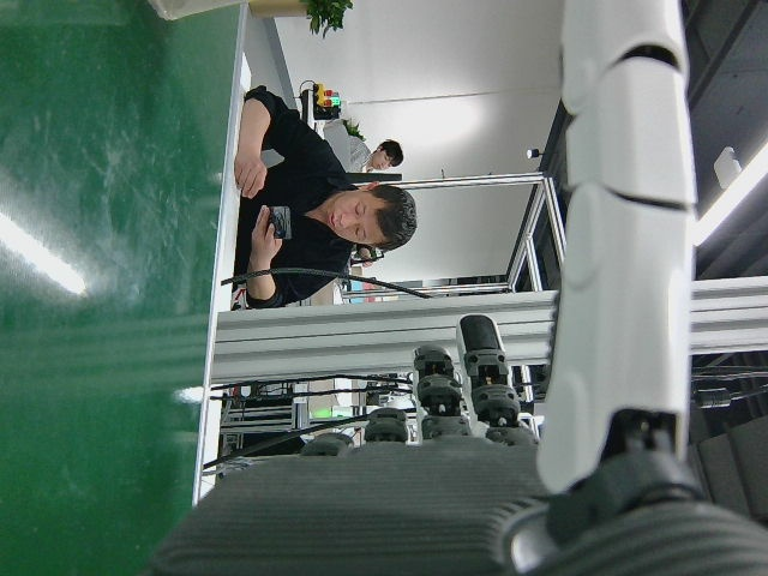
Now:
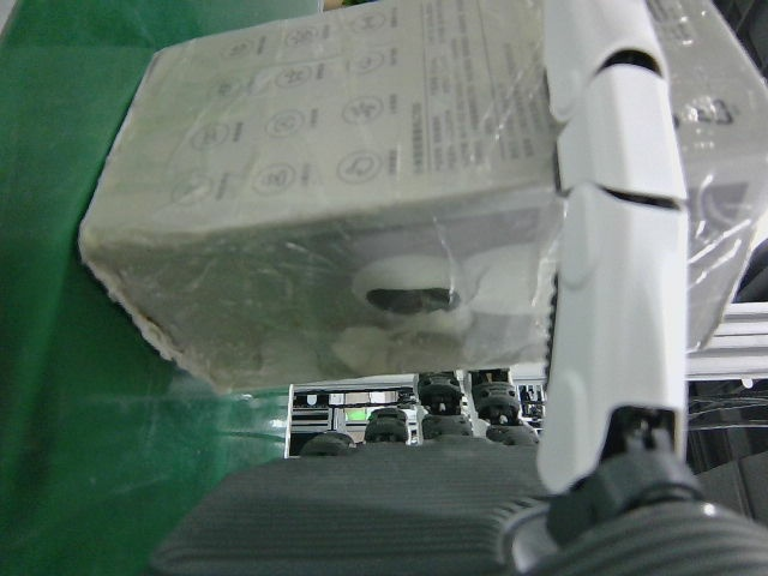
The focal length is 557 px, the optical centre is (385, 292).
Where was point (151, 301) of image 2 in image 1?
out of view
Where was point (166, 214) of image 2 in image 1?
out of view
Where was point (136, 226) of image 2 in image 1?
out of view
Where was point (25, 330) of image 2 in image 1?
out of view
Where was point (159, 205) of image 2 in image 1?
out of view
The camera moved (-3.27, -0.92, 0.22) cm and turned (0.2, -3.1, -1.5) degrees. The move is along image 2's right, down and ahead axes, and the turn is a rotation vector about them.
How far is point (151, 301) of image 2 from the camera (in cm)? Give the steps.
In image 1: out of view, so can't triangulate
Depth by eye ≈ 12.9 cm
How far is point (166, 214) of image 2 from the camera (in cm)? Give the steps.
In image 1: out of view, so can't triangulate
Depth by eye ≈ 11.5 cm
